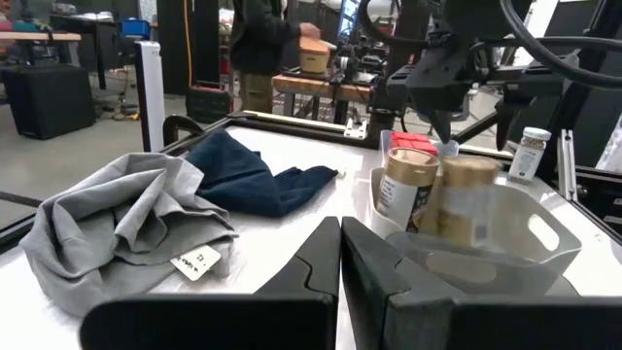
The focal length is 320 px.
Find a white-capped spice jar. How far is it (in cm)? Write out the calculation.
Location: (528, 157)
Edge pixels: (519, 182), (538, 129)
Apparent size = sqrt((538 - 519)^2 + (182 - 129)^2) = 56 px
Actual size ≈ 11.0 cm
Distance from the camera = focal length * actual size / apparent size = 320 * 11.0 / 56 = 62.9 cm
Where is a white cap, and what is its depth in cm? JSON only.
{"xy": [535, 132], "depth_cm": 59.4}
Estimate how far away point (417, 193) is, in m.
0.34
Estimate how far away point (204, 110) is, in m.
3.56
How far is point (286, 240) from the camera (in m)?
0.38
